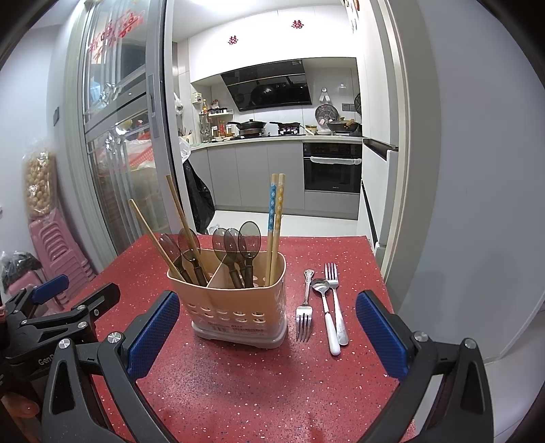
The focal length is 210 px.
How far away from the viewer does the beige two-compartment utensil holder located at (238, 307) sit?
About 9.8 inches from the camera.
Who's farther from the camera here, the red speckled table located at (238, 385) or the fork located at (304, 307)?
The fork, by depth.
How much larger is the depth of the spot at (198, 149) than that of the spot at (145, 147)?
52.6 inches.
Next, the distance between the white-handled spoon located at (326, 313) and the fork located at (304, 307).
Best guess: 1.6 inches.
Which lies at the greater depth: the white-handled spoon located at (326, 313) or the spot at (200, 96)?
The farther one is the spot at (200, 96).
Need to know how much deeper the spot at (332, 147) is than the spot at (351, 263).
I'd say 47.4 inches.
